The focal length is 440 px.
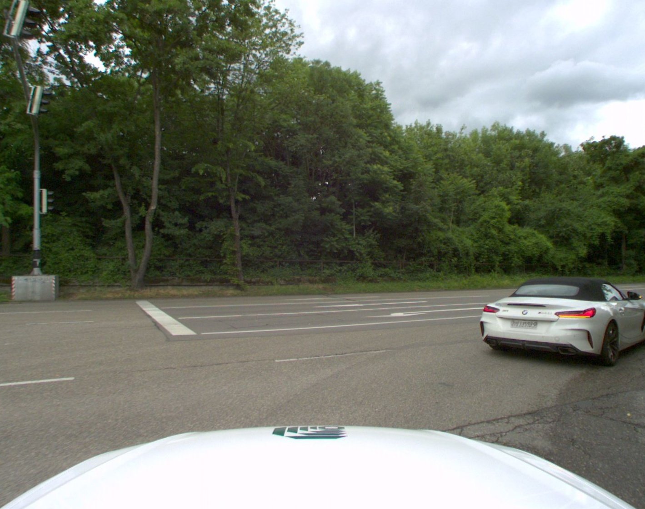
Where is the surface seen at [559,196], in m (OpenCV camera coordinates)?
(16.93, -4.11, 32.56)

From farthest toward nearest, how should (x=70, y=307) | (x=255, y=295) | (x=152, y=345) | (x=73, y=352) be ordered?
(x=255, y=295), (x=70, y=307), (x=152, y=345), (x=73, y=352)

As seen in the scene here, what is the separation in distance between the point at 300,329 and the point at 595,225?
29.0m

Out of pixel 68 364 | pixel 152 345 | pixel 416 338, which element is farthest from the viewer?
pixel 416 338

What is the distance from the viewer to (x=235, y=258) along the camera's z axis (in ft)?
66.8

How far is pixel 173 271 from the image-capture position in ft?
67.1

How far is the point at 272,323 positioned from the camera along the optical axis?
36.4 ft

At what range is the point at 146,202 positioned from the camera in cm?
2169

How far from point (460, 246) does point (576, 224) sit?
359 inches

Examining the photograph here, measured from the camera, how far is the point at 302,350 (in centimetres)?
776

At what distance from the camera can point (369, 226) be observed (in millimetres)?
29359

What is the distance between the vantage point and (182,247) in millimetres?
20456

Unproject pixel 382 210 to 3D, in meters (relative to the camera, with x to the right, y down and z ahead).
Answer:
(3.33, -2.42, 25.16)

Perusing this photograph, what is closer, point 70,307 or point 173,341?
point 173,341

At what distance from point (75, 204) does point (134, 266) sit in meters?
6.50

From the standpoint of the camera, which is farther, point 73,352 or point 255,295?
point 255,295

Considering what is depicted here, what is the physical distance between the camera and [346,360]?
7.04 m

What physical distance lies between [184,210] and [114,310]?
866 centimetres

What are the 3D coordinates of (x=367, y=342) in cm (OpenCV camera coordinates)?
(85, 170, 863)

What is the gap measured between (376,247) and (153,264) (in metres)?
13.8

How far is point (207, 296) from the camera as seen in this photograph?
19.0 metres

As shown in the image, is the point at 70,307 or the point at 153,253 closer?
the point at 70,307

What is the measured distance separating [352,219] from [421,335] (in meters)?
18.3
